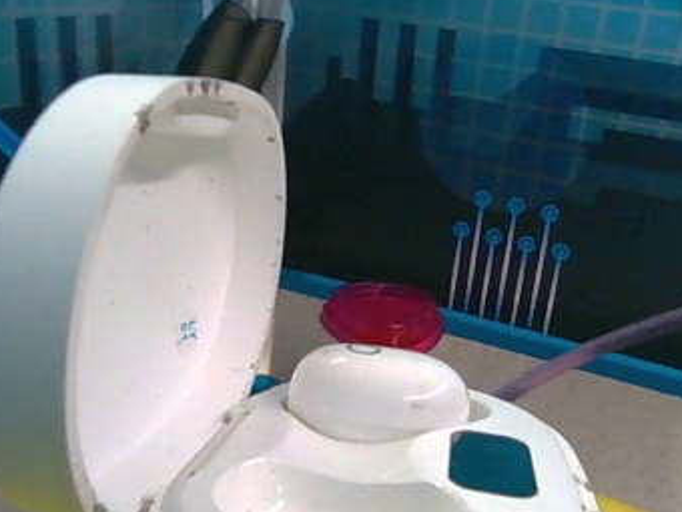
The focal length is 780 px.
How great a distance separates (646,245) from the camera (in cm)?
77.4

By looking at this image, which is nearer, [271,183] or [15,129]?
[271,183]

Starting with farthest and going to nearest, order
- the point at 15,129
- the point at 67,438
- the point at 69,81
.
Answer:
the point at 69,81 > the point at 15,129 > the point at 67,438

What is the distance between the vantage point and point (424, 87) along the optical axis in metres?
0.829

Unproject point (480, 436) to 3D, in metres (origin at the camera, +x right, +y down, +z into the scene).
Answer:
(0.015, 0.019, 0.083)

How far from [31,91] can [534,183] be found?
1.592ft

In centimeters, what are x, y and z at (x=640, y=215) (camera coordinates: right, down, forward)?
(30.0, -4.0, 76.8)

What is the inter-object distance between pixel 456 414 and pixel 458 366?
2.239ft

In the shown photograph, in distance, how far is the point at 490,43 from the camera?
0.784 meters

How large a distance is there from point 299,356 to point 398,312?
182 millimetres

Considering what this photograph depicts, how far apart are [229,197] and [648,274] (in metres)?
0.763

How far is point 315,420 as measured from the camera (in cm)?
8.4

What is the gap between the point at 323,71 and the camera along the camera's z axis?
0.873 meters

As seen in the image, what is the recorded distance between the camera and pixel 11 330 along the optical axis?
5.7 cm

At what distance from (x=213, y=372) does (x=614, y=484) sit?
0.570 m

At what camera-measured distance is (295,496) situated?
0.073 meters

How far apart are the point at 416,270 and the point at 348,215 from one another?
102 mm

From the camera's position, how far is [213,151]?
86 millimetres

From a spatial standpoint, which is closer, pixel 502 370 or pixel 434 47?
pixel 502 370

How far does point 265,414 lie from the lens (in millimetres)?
87

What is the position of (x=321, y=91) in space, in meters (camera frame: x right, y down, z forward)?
(-0.021, -0.185, 0.882)

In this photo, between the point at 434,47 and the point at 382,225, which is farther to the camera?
the point at 382,225

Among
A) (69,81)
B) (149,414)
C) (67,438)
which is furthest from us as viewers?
(69,81)
